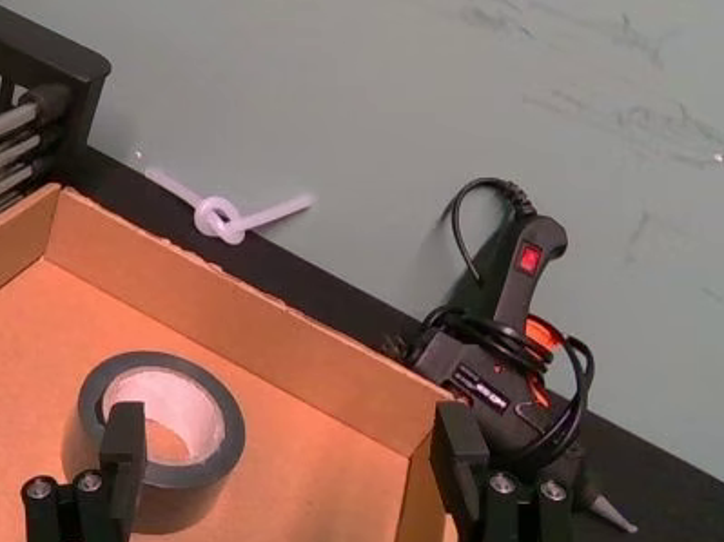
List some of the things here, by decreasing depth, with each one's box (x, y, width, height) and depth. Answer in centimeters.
white plastic strip: [145, 169, 171, 76]; 39.8 cm
gray duct tape roll: [64, 352, 181, 181]; 26.7 cm

